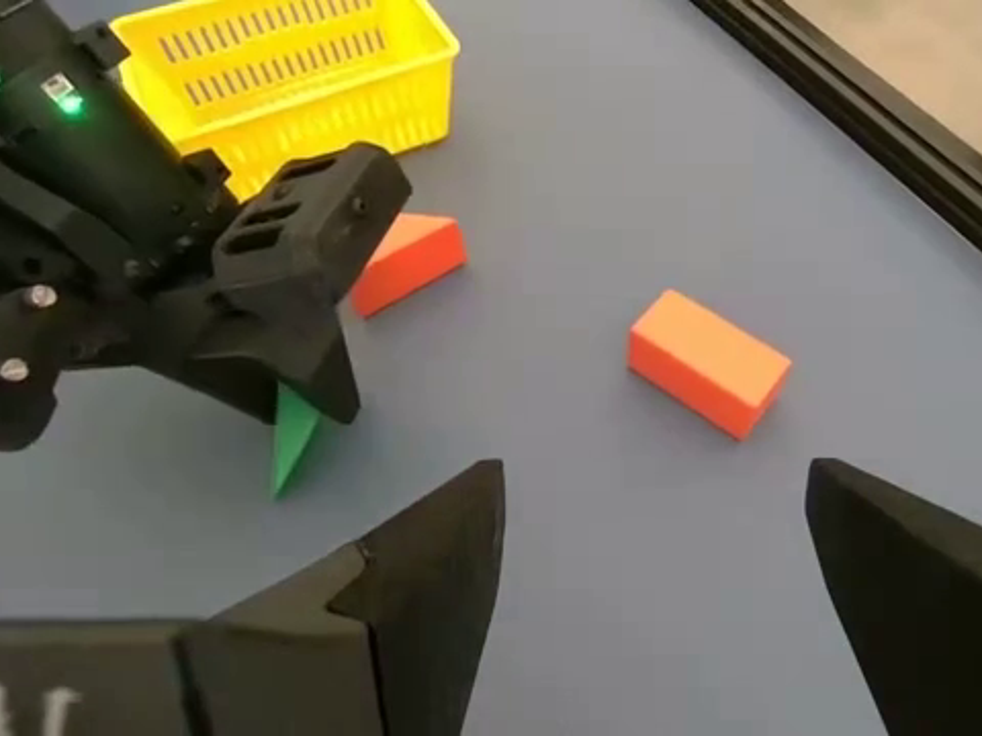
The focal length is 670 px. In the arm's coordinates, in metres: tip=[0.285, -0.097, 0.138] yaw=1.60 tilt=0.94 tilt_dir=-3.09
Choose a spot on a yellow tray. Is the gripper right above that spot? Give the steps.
Yellow tray: at (269, 80)
Spot straight below the gripper: (629, 654)
Error right in the image ≈ -0.201 m
Error up in the image ≈ 0.305 m
Image right, in the arm's axes = (cos(yaw), sin(yaw)) = (cos(1.60), sin(1.60)) = (-0.029, 1.000)
Image up, in the arm's axes = (-sin(yaw), cos(yaw)) = (-1.000, -0.029)
Move = error right × image right + error up × image up = -0.201 × (-0.029, 1.000) + 0.305 × (-1.000, -0.029) = (-0.299, -0.210) m
Target = tip + move = (0.285, -0.097) + (-0.299, -0.210) = (-0.014, -0.307) m
Length of the move = √((-0.299)² + (-0.210)²) = 0.365 m
Lined up (within 0.02 m)? 0.365 ≥ 0.02, so no
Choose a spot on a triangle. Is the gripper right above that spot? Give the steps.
Triangle: at (295, 411)
Spot straight below the gripper: (629, 654)
Error right in the image ≈ -0.132 m
Error up in the image ≈ 0.086 m
Image right, in the arm's axes = (cos(yaw), sin(yaw)) = (cos(1.60), sin(1.60)) = (-0.029, 1.000)
Image up, in the arm's axes = (-sin(yaw), cos(yaw)) = (-1.000, -0.029)
Move = error right × image right + error up × image up = -0.132 × (-0.029, 1.000) + 0.086 × (-1.000, -0.029) = (-0.082, -0.134) m
Target = tip + move = (0.285, -0.097) + (-0.082, -0.134) = (0.203, -0.231) m
Length of the move = √((-0.082)² + (-0.134)²) = 0.157 m
Lined up (within 0.02 m)? 0.157 ≥ 0.02, so no
